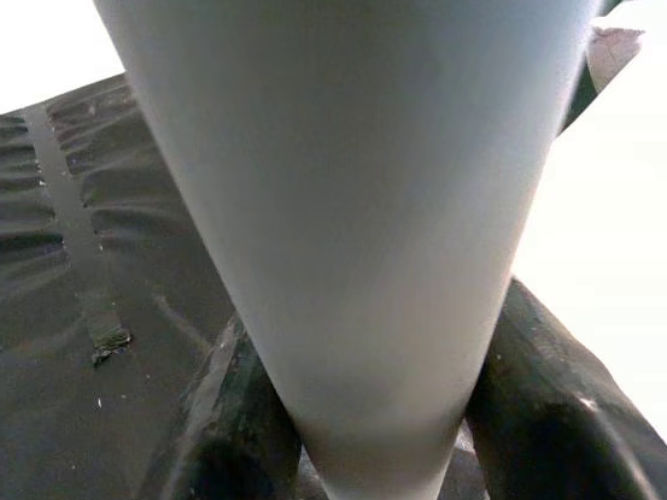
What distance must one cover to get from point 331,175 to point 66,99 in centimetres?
46.5

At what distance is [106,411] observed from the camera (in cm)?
21.9

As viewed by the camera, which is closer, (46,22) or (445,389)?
(445,389)

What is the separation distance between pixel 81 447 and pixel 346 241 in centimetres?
20.9

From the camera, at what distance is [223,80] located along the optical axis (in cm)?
3.9

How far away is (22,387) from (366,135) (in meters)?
0.245

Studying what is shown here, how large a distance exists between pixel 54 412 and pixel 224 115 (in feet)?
0.738

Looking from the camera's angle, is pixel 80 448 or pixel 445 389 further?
pixel 80 448

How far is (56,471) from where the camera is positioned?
0.652 ft

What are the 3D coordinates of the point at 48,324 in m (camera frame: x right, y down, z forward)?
(-0.147, 0.039, 0.249)

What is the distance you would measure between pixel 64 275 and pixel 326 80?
0.282m

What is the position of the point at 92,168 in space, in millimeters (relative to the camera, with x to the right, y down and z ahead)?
(-178, -61, 352)

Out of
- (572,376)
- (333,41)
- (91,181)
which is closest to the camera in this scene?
(333,41)

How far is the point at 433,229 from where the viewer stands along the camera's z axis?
0.165ft

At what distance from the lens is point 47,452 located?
0.204m

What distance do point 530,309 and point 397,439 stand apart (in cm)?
2.5

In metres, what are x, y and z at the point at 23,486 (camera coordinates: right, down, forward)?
(-0.123, 0.094, 0.194)

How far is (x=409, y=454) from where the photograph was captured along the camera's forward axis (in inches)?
2.73

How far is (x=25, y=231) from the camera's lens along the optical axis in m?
0.297

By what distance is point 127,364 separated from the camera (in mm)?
236

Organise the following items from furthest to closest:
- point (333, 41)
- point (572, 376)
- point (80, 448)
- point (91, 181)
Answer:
point (91, 181), point (80, 448), point (572, 376), point (333, 41)

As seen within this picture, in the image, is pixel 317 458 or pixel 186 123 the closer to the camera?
pixel 186 123

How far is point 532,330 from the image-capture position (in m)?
0.064
